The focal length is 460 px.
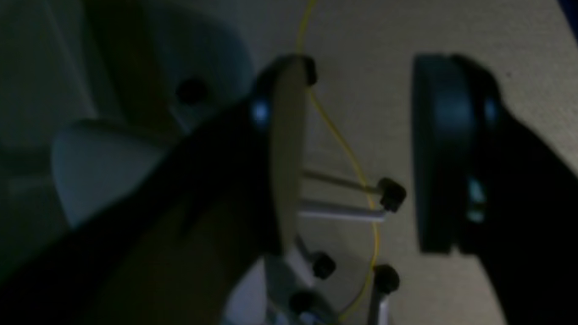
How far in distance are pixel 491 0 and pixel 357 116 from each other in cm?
43.2

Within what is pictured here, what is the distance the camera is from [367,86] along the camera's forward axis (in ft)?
3.517

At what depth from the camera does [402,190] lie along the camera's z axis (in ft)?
3.654

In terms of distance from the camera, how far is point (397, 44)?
3.191 feet

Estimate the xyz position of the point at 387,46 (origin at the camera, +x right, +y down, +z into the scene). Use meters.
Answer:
(0.219, -0.259, 0.986)

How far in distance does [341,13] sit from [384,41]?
4.61 inches

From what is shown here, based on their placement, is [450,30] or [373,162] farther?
[373,162]

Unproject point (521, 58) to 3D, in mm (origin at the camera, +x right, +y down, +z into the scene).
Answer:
(459, -205, 836)

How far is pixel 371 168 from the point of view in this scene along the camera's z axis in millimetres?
1184

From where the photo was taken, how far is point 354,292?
1405 mm

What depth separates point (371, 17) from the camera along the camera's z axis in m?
0.977

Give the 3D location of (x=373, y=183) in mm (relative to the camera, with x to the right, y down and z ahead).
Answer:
(226, 54, 1206)

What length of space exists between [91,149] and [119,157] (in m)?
0.067

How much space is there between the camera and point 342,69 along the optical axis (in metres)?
1.087

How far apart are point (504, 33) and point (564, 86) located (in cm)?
15.8

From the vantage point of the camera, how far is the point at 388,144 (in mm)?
1117

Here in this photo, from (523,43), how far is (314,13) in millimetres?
473

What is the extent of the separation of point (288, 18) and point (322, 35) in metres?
0.099

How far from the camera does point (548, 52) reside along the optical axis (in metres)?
0.802
